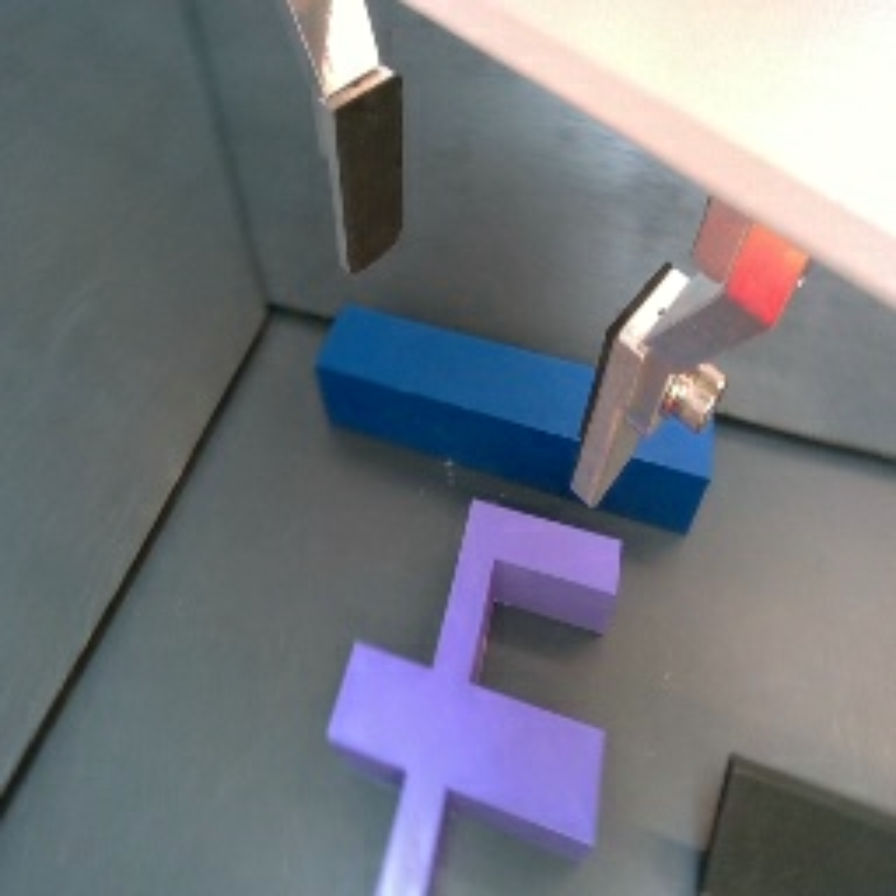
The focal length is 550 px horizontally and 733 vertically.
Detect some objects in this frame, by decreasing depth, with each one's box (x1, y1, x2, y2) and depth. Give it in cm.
- blue rectangular block: [318, 304, 714, 532]; 27.0 cm
- purple plastic block: [329, 500, 620, 896]; 19.7 cm
- black flat block: [700, 756, 896, 896]; 18.5 cm

